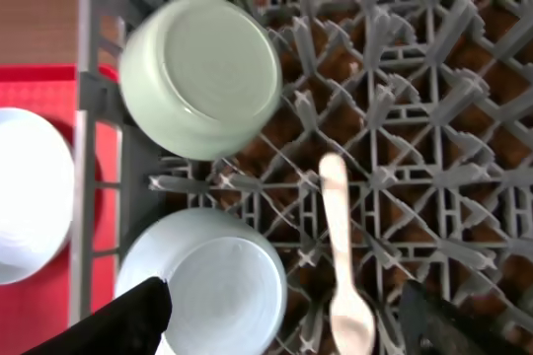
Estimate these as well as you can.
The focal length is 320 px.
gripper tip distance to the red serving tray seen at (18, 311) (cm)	38.7
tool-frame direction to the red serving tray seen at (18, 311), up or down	down
